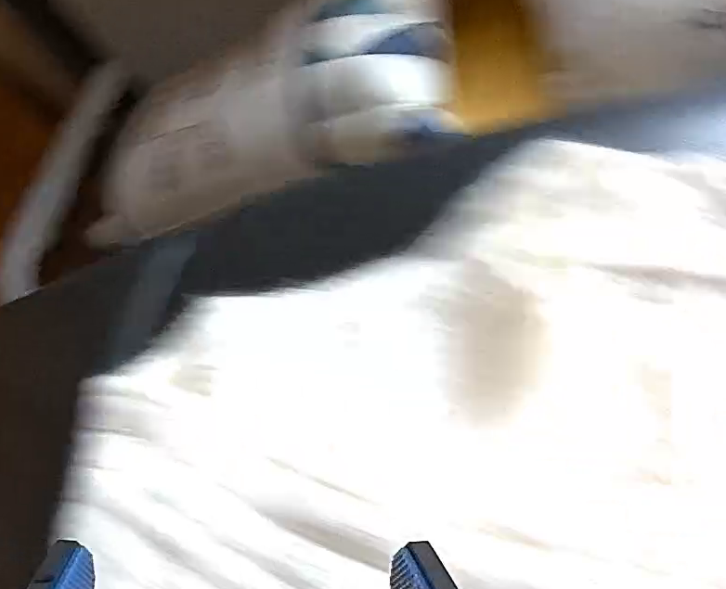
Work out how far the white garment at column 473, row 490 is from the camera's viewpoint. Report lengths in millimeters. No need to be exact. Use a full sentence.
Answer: The photo places the white garment at column 473, row 490 at a depth of 165 millimeters.
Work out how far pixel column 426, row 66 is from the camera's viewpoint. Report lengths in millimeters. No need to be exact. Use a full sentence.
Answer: The photo places pixel column 426, row 66 at a depth of 547 millimeters.
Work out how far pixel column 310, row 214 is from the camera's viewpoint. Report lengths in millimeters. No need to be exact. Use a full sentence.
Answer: The photo places pixel column 310, row 214 at a depth of 305 millimeters.
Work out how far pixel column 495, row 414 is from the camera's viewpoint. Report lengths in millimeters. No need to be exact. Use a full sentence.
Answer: The photo places pixel column 495, row 414 at a depth of 178 millimeters.
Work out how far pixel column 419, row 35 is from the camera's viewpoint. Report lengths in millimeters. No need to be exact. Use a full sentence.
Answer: The photo places pixel column 419, row 35 at a depth of 567 millimeters.
